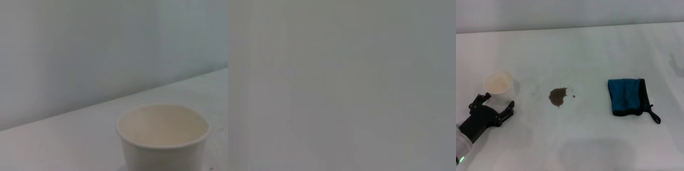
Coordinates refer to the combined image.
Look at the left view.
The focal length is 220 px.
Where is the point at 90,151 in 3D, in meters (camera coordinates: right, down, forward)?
(-0.032, 0.091, 0.302)

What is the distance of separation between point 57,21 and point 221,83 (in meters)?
0.40

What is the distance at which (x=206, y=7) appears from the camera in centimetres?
56.5

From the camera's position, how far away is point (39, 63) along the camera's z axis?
407 millimetres

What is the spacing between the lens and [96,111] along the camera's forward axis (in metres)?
0.43

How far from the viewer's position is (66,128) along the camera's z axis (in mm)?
373

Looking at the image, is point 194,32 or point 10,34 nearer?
point 10,34

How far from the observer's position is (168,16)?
1.699ft

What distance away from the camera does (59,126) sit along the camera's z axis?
382mm

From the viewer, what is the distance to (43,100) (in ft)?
1.40

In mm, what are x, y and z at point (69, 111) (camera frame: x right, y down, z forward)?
(-94, 55, 459)

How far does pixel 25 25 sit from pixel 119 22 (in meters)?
0.19

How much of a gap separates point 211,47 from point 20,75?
0.50 meters

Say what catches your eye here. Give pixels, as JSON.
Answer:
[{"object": "cup", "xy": [163, 137]}]

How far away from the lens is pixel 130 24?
0.47 m

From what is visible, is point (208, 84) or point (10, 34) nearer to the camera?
point (10, 34)

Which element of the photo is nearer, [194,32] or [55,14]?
[55,14]

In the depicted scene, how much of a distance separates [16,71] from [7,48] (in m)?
0.04
